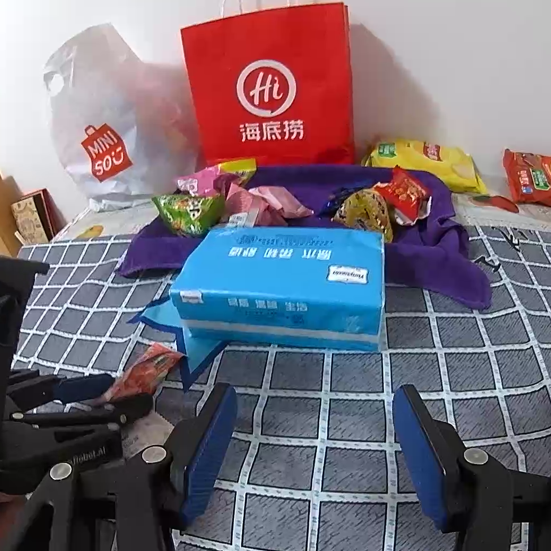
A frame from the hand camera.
Q1. Trimming one side off the image so that the purple cloth at <427, 256> stays in, which side goes, the right or left?
A1. left

Q2. To move the purple cloth at <427, 256> away from the middle of the image, do I slide it right or left?
A2. right

